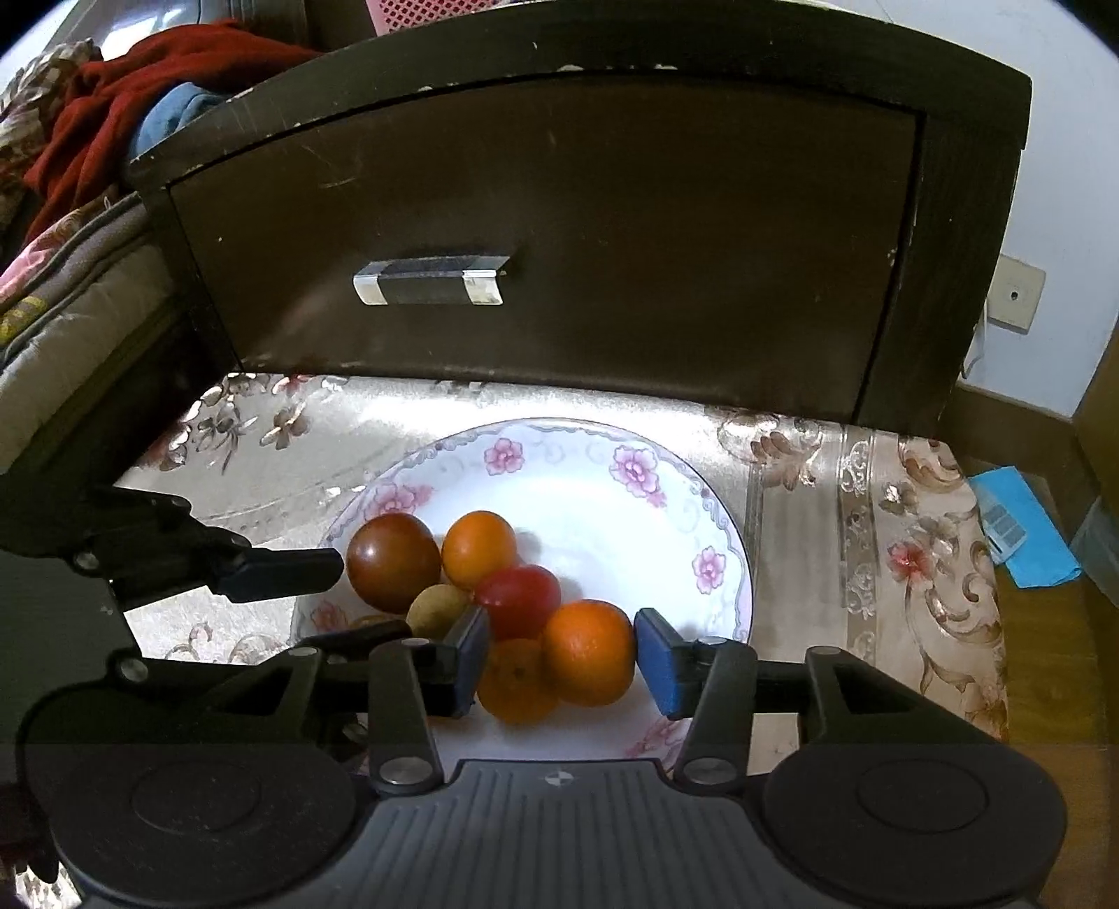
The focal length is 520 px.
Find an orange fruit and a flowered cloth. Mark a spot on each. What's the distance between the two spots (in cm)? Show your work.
Orange fruit: at (480, 549), depth ≈ 20.3 cm
Flowered cloth: at (868, 489), depth ≈ 22.3 cm
Gap across the image ≈ 18.4 cm
Depth gap = 22.3 - 20.3 = 2.0 cm
Distance = sqrt(gap across the image^2 + depth gap^2) = sqrt(18.4^2 + 2.0^2) = 18.5 cm
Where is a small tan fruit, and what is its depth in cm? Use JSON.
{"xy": [434, 610], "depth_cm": 18.6}
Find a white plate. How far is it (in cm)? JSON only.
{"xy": [727, 552], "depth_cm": 18.2}
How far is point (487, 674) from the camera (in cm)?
16.7
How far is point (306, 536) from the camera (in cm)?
25.8
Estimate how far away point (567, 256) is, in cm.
22.5
